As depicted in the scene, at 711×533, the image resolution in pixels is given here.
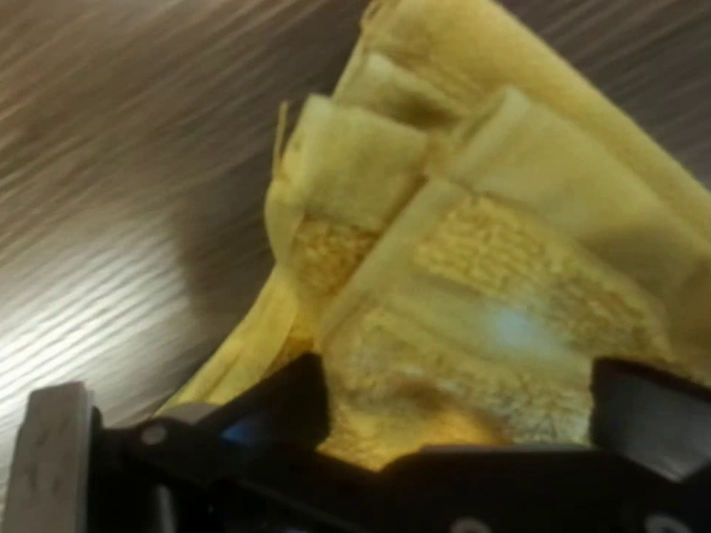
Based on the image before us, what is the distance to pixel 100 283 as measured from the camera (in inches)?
5.18

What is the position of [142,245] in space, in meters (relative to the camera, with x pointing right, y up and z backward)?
(-0.049, 0.005, -0.126)

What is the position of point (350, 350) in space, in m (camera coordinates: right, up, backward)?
(-0.001, -0.020, -0.131)

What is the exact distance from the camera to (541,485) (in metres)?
0.087

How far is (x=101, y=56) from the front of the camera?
10.7cm

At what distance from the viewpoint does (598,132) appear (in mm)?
109

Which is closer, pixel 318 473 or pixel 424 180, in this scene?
pixel 318 473

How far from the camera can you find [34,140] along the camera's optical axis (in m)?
0.116

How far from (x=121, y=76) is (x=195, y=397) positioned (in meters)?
0.077

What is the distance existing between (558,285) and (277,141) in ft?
0.225

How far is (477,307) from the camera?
0.125 metres

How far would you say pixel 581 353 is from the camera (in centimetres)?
13.0

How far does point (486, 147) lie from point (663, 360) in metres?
0.068

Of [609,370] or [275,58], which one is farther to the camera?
[609,370]

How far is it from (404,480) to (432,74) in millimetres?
74

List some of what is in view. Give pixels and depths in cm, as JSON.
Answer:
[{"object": "yellow towel", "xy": [541, 156], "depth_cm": 11.0}]

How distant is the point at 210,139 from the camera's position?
114 mm
